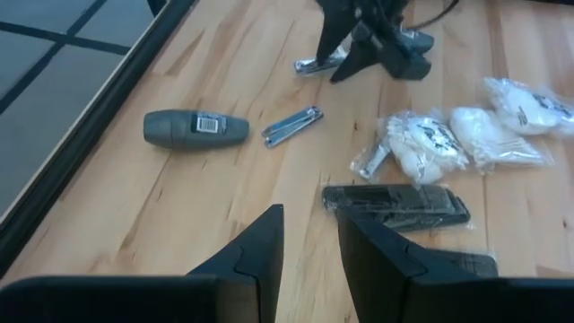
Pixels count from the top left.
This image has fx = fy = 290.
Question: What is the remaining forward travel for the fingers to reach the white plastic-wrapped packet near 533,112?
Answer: 22.3 cm.

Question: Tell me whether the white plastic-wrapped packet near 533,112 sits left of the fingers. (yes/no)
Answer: No.

